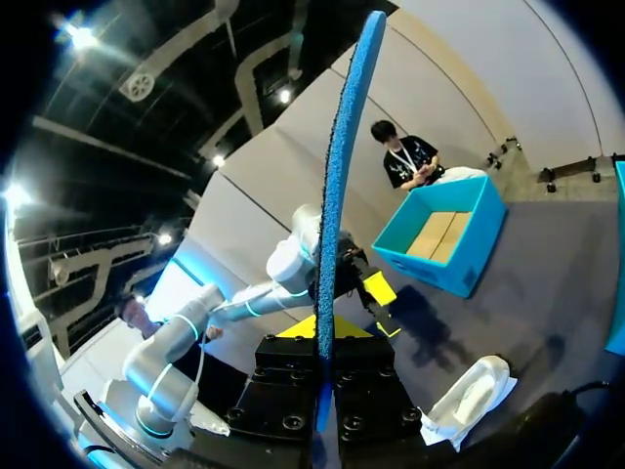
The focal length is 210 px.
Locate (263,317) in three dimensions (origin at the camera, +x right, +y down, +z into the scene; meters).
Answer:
(-0.643, 0.784, 1.935)

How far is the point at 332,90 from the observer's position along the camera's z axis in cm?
157.1

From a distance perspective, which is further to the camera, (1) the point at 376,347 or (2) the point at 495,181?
(2) the point at 495,181

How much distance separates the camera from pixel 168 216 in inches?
194.51

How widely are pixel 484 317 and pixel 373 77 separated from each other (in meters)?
2.042

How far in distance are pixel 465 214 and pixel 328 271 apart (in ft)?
2.325

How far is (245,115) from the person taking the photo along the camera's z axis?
15.238ft

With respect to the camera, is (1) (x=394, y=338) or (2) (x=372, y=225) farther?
(2) (x=372, y=225)

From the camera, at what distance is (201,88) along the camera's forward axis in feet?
9.082

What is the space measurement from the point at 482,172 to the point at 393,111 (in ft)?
3.361

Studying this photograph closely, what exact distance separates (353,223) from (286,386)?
5.966 feet

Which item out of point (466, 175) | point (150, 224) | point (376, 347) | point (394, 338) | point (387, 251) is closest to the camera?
point (376, 347)

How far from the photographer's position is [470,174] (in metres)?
1.148

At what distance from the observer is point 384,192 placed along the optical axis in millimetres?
1908

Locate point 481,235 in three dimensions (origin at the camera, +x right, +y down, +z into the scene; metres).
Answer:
(0.385, -0.011, 0.403)

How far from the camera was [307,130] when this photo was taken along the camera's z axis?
1727 millimetres

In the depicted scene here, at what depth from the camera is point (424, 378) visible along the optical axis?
0.354 meters

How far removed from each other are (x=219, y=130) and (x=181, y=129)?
1320mm

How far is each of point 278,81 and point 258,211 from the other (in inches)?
199.49

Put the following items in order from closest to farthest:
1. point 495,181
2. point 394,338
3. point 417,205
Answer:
point 394,338, point 417,205, point 495,181

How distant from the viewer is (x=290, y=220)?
5.405 feet

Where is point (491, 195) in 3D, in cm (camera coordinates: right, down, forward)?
(44.0, -11.8, 40.7)

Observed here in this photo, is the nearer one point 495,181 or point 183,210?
point 495,181
